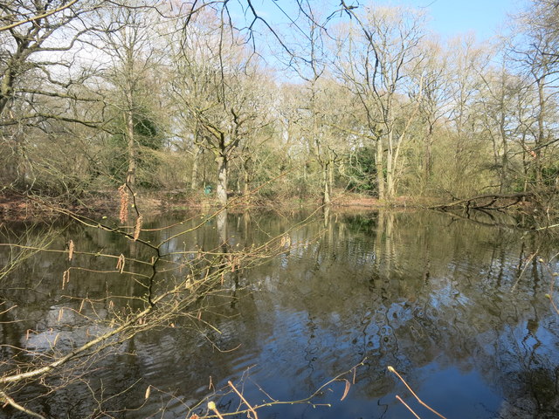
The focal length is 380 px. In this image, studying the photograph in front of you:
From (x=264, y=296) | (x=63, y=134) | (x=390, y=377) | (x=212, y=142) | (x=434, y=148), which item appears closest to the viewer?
(x=390, y=377)

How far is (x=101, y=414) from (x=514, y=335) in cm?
512

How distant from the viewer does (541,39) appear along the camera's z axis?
355 inches

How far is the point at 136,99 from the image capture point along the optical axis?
13.9 m

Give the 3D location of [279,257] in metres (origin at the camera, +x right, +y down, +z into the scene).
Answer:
(-0.01, 1.22, 9.54)

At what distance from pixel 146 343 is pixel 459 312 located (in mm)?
4672

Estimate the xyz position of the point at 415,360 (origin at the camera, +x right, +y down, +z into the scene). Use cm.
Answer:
(162, 180, 454)

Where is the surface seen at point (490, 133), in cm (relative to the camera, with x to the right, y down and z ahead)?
(1229, -440, 2211)

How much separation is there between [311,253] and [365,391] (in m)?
6.36

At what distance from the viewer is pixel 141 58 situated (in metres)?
17.6

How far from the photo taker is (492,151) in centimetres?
2381

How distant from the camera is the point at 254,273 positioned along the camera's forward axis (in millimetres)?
8156

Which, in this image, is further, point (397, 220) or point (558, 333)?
point (397, 220)

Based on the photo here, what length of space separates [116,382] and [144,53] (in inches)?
638

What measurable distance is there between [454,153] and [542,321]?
19.0m

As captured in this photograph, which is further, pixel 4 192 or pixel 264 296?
pixel 4 192

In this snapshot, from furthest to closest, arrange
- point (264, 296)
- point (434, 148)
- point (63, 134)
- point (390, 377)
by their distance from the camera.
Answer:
point (434, 148), point (63, 134), point (264, 296), point (390, 377)

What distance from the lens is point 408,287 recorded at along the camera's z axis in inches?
284

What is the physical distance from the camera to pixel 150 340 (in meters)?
4.89

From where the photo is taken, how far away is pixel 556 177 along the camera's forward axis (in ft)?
26.1

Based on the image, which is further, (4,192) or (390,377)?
(4,192)

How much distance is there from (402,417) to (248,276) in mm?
4818

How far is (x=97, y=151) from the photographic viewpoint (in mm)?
12258
